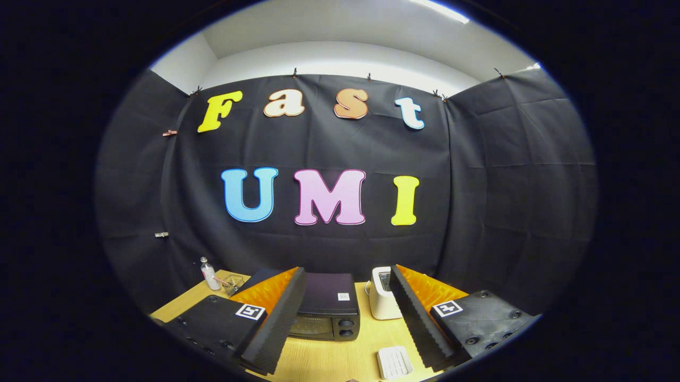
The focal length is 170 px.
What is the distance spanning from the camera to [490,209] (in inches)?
29.18

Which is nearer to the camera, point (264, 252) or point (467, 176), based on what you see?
point (264, 252)

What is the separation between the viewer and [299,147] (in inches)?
31.89

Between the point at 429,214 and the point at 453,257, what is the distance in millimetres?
393

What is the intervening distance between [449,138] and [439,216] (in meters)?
0.624

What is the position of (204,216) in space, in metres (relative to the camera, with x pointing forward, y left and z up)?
(0.694, 0.739, -0.113)

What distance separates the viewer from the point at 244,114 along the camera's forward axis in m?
0.738

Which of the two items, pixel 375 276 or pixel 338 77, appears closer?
pixel 375 276

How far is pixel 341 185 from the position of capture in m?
0.849

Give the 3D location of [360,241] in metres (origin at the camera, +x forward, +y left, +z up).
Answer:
(0.860, -0.082, -0.252)

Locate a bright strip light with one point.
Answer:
(441, 9)

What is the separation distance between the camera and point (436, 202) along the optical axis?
0.952m

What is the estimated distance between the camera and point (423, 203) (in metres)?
0.933

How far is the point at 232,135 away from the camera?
73.0cm

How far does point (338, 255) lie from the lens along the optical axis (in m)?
0.837

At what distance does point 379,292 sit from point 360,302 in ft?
0.653

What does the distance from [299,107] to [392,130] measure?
54.1 cm
